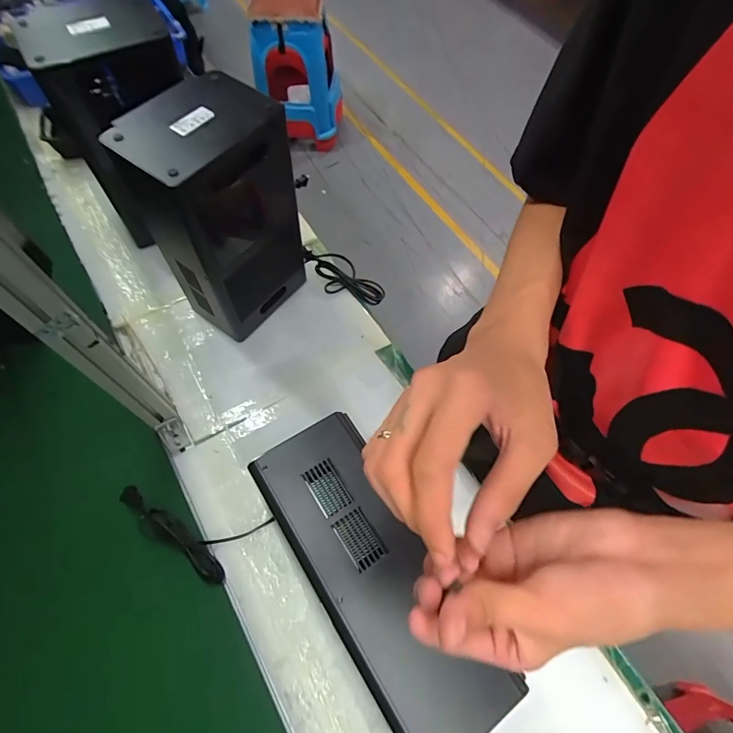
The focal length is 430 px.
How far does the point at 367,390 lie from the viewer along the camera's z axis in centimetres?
76.4

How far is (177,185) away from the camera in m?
0.494

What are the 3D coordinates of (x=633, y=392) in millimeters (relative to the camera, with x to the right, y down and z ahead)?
(172, 17, 280)

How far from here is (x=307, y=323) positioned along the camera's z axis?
0.829m

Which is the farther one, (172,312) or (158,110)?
(172,312)

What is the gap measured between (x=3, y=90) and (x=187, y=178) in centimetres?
88.7

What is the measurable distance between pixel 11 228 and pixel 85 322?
49.0cm

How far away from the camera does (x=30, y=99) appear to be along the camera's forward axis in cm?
103.7

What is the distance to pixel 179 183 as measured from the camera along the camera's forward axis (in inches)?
19.48

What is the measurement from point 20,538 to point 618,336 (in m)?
0.829

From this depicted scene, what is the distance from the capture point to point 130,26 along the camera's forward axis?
604mm

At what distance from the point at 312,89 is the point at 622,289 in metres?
2.143

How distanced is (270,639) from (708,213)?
666 mm

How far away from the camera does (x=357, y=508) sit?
490 mm

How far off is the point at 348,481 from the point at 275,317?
1.372 ft

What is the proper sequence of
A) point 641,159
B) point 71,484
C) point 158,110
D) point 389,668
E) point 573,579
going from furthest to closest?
1. point 71,484
2. point 158,110
3. point 389,668
4. point 641,159
5. point 573,579

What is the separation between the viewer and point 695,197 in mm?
217

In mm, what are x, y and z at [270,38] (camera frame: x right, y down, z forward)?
(-395, -1347, 1784)

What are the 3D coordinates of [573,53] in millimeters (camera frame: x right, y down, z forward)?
(130, -197, 273)

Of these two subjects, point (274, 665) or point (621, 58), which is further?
point (274, 665)

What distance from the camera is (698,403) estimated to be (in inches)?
9.60

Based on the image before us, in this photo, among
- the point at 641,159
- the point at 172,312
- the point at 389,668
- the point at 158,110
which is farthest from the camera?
the point at 172,312

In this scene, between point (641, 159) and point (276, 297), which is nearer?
point (641, 159)
